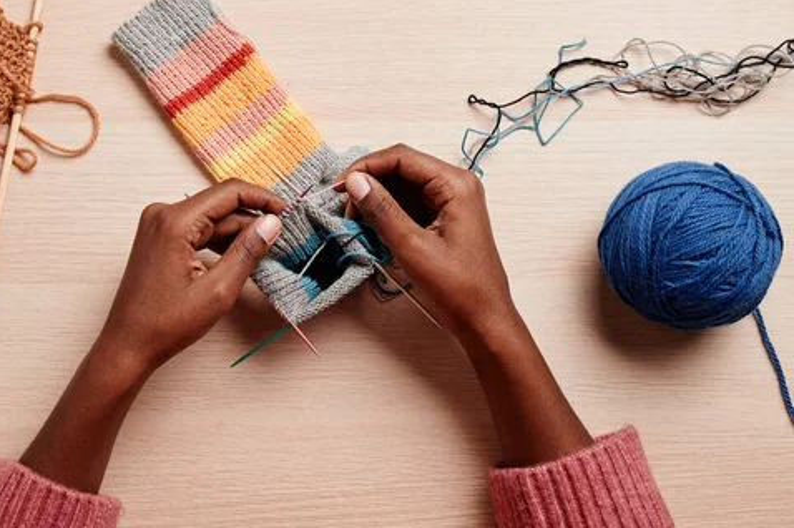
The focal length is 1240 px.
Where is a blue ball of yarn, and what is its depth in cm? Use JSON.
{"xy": [691, 246], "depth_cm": 78.0}
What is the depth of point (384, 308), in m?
0.85
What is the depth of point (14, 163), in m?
0.86
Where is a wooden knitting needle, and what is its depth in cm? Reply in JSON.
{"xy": [4, 181], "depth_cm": 84.6}
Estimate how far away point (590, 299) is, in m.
0.86
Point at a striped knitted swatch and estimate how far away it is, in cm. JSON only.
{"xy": [249, 143], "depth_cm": 85.8}
